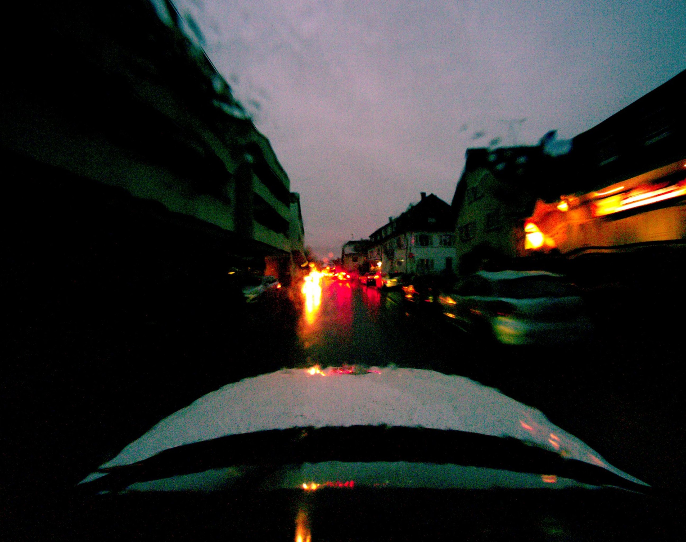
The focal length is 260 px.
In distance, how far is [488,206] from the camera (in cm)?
1746

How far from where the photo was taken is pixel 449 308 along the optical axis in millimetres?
6046

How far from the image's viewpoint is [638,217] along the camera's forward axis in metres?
8.14

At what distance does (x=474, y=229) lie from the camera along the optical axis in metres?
19.5

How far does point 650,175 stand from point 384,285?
1438 cm

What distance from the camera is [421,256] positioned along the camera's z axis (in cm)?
3737

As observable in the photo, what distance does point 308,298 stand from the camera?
211 feet

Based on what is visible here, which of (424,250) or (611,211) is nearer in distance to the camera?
(611,211)

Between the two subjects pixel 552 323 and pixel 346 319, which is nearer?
pixel 552 323

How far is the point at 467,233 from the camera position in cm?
2186

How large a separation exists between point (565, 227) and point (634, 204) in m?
3.08

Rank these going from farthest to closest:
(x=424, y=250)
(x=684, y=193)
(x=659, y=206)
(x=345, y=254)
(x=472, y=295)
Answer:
(x=345, y=254)
(x=424, y=250)
(x=659, y=206)
(x=684, y=193)
(x=472, y=295)

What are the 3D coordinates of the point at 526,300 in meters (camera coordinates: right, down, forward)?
(2.75, 0.47, 3.96)

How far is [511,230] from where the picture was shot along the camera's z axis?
49.3ft

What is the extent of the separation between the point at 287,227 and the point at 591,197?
22.0 m

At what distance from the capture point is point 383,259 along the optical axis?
48503 millimetres

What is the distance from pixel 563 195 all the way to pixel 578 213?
1335mm

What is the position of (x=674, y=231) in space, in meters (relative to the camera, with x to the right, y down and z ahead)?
(9.15, -1.06, 7.19)

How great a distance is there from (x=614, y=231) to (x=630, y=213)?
2.44 feet

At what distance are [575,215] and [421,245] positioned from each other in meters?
27.1

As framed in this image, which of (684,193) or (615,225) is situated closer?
(684,193)

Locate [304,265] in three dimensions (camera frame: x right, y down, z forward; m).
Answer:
(-10.83, -1.00, 64.32)

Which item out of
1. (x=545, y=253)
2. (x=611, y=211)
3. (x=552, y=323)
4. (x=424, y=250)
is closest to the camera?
(x=552, y=323)
